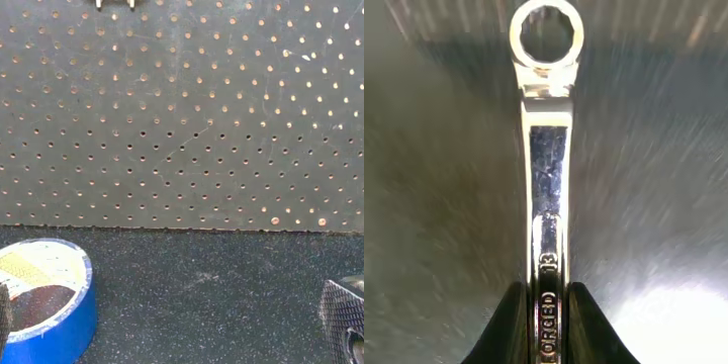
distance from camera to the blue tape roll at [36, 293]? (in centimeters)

27.3 centimeters

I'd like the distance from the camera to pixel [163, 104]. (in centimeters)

30.9 centimeters

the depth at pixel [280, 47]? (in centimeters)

29.7 centimeters

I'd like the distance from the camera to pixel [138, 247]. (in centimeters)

33.0 centimeters

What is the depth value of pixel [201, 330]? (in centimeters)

25.4 centimeters

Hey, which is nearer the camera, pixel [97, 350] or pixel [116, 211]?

pixel [97, 350]

